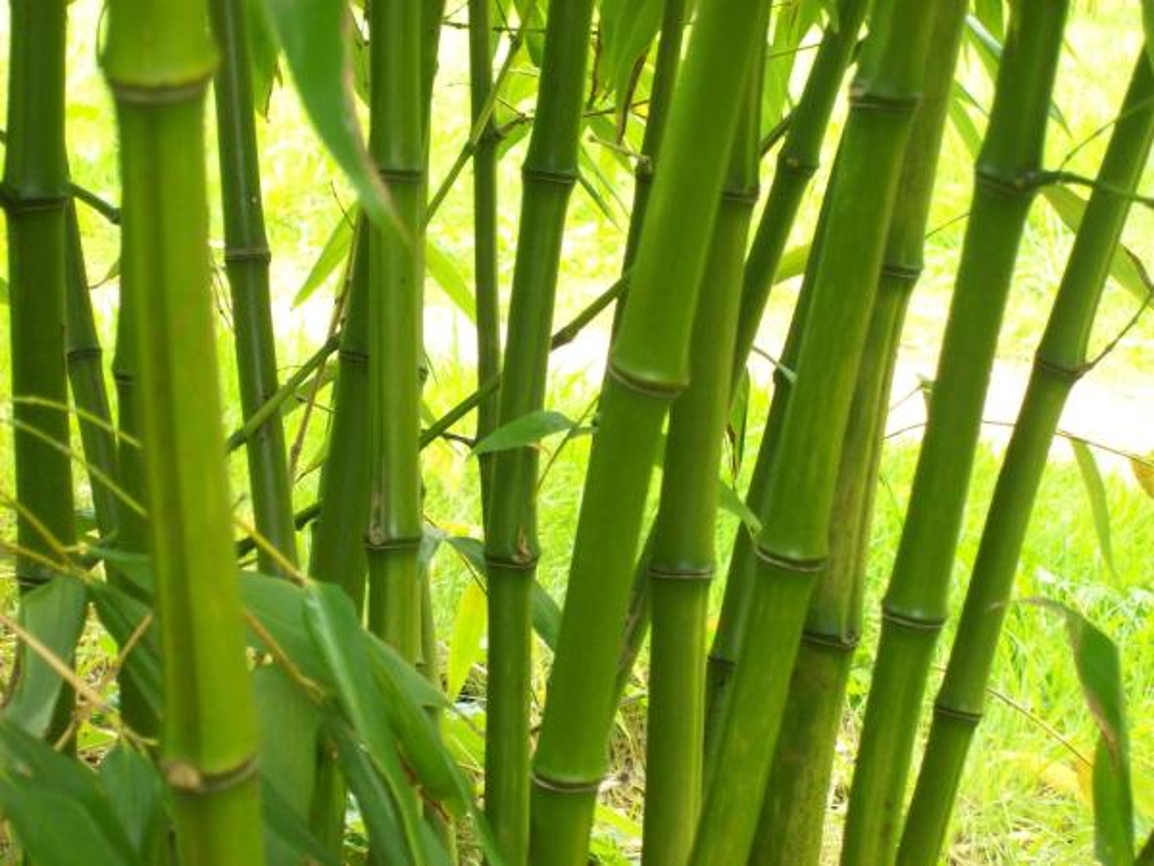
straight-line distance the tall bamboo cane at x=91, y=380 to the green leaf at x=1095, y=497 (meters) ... 0.562
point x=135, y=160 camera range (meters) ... 0.857
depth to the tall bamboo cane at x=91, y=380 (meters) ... 1.364
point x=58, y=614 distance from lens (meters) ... 1.050
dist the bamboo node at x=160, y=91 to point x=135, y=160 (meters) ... 0.027
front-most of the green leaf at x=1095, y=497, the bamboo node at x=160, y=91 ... bamboo node
